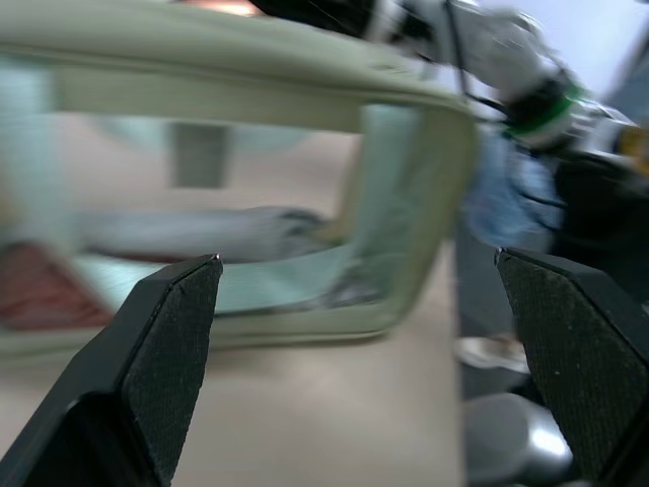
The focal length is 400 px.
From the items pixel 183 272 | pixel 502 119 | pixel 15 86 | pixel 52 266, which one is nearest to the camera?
pixel 183 272

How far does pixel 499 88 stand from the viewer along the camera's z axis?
1.080ft

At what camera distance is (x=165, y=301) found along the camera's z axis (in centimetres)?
7.1

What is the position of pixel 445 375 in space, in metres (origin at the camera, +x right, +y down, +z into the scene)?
(0.075, 0.081, 0.247)

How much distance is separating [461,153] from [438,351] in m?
0.131

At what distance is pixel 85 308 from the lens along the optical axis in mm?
192

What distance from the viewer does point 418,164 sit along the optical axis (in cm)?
20.6

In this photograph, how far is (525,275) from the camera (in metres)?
0.088

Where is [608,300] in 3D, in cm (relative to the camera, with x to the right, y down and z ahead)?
(4.9, 1.0, 6.8)

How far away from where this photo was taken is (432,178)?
0.210 metres

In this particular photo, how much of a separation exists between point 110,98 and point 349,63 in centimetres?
9.1

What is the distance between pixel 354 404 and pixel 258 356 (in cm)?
6.0

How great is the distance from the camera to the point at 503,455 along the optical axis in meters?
0.352

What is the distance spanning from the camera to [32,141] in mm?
153

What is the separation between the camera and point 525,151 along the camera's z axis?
1.188 ft

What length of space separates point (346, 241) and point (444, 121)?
88mm

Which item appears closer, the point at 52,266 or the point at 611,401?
the point at 611,401

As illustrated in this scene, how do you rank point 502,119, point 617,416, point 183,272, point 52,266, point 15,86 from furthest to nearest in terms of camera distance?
point 502,119, point 52,266, point 15,86, point 183,272, point 617,416

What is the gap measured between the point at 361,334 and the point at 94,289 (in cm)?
15.3

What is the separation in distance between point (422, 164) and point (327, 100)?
0.067 meters

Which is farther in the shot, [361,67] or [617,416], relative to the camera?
[361,67]

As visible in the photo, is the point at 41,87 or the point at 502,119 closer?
the point at 41,87

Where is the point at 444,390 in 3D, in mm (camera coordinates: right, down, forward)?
(72, 87, 239)
